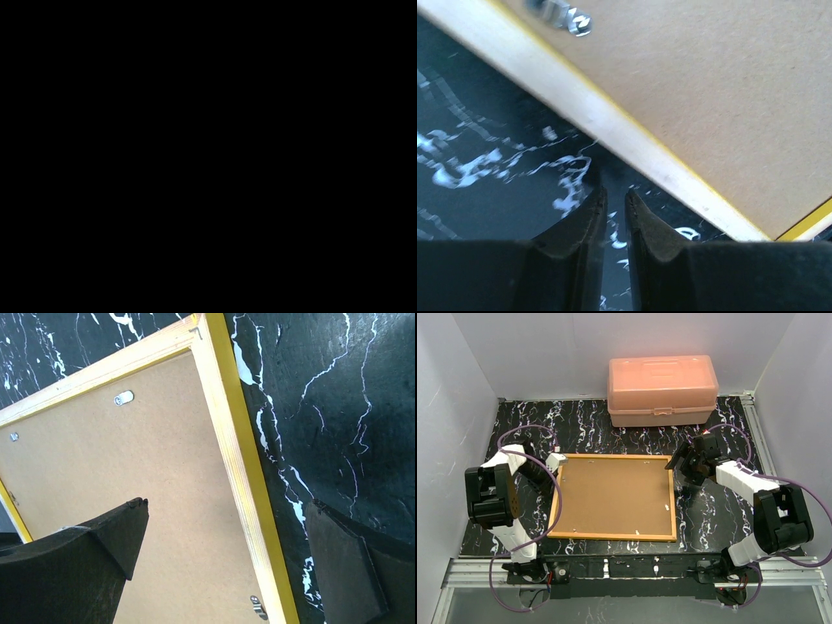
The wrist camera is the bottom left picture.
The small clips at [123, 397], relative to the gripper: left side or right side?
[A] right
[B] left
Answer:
B
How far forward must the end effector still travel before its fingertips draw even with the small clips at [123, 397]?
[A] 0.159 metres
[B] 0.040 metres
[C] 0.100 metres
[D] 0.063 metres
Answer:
C
